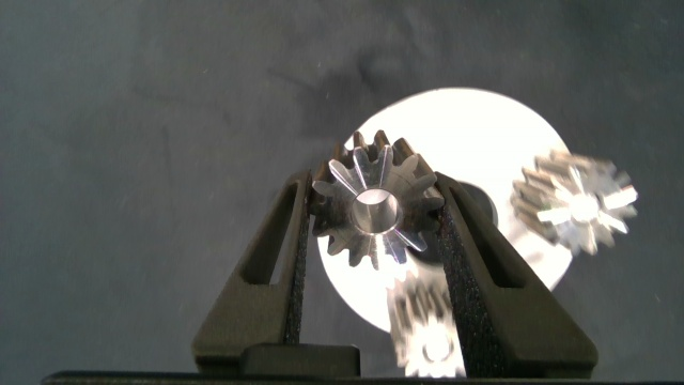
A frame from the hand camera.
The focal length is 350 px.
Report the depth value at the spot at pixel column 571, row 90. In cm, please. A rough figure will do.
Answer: 17 centimetres
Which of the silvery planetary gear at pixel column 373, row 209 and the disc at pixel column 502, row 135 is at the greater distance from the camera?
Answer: the disc
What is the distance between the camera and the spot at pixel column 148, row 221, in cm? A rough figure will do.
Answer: 19 centimetres
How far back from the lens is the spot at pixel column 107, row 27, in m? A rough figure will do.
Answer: 0.16 metres
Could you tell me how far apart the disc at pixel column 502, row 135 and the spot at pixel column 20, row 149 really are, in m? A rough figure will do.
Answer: 0.25 metres
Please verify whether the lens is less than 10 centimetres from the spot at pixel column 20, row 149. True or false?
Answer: false
